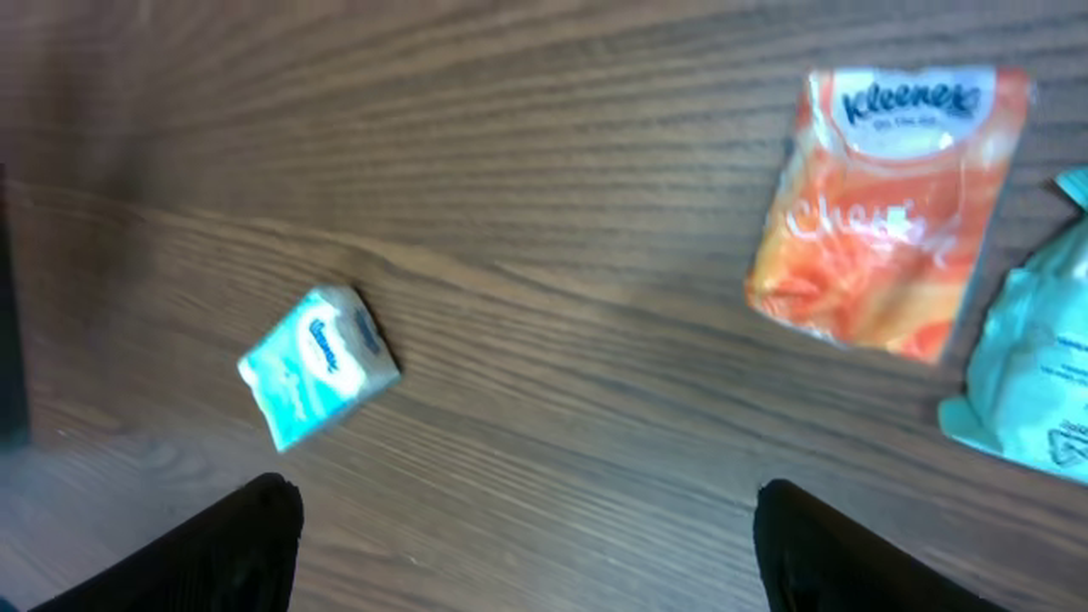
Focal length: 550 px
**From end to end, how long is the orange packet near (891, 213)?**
around 7.4 cm

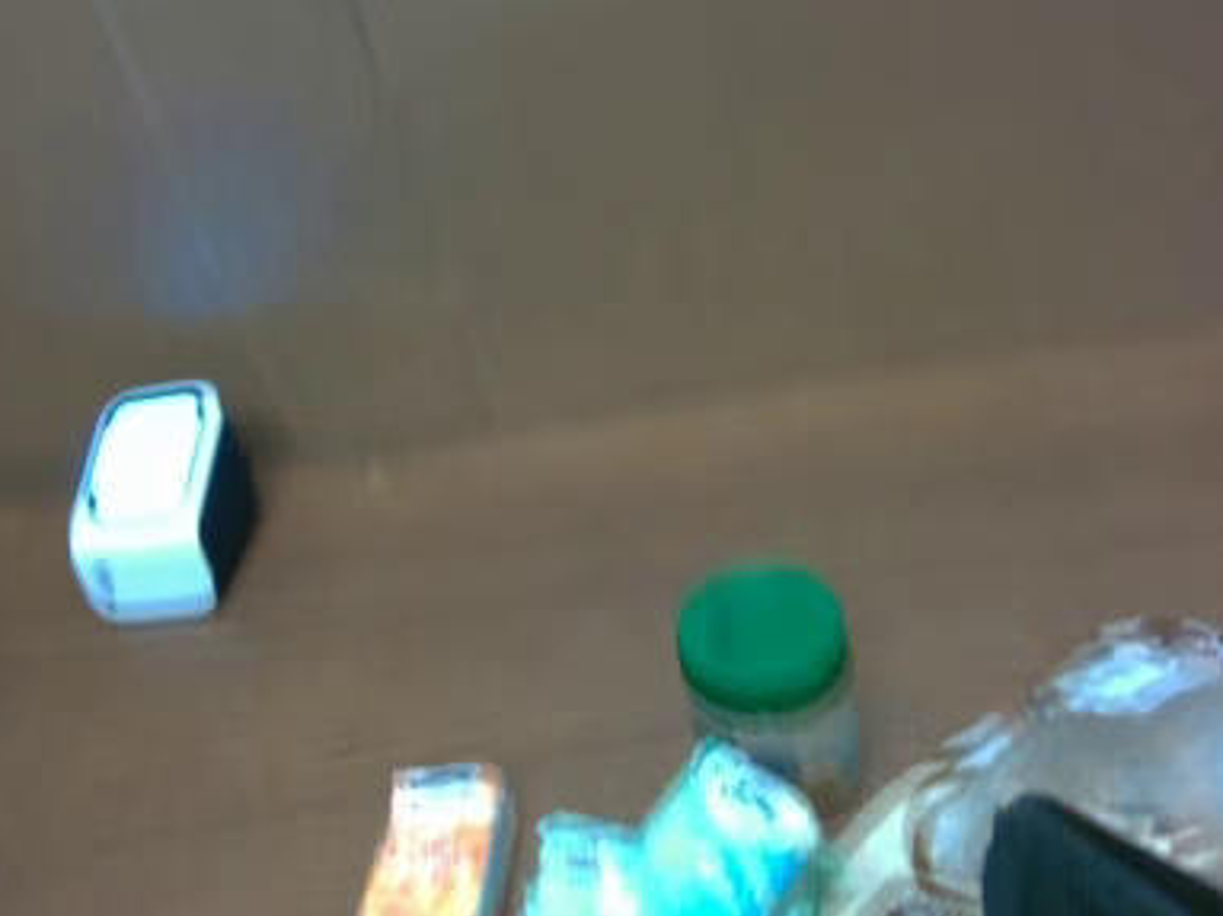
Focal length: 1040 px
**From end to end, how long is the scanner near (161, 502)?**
around 15.7 cm

